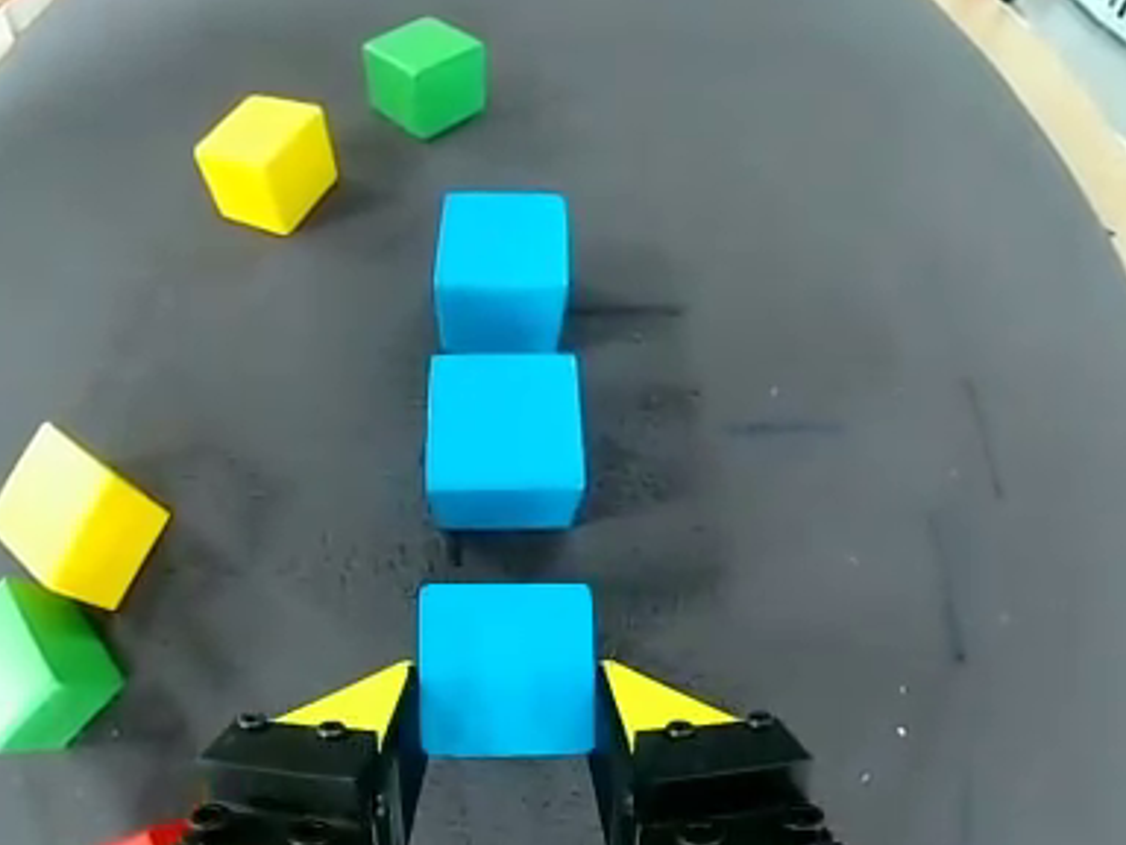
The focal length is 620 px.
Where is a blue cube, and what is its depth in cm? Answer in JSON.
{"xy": [505, 649], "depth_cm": 10.2}
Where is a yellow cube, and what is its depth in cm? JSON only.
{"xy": [71, 517], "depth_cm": 10.6}
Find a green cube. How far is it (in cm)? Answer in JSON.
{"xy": [429, 68], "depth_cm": 16.7}
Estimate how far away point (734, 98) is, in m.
0.210
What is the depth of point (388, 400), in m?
0.152
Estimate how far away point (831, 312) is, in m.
0.169
